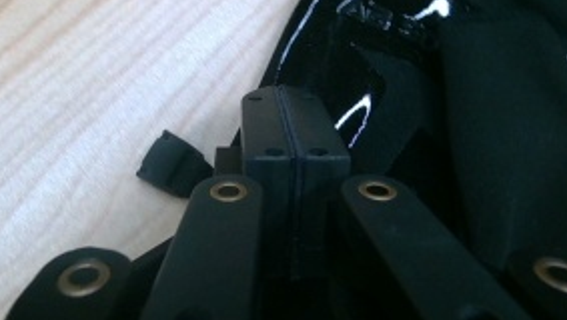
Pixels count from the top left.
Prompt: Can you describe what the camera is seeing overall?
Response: A black two-fingered gripper with brass-coloured rings at its joints reaches in from the bottom, with its fingers closed together. Beyond it is a pale wood-grain surface on the left, with a small dark piece lying on it. On the right there is a glossy black item and some dull black material.

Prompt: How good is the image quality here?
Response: The picture is rather soft and grainy, with the dark areas lacking detail.

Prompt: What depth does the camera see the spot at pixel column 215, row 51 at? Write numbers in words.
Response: twelve centimetres

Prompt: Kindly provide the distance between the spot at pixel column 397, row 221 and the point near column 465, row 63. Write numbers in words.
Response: seven centimetres

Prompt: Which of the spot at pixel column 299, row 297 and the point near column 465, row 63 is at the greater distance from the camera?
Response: the point near column 465, row 63

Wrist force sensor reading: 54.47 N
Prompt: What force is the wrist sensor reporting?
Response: 54.47 N

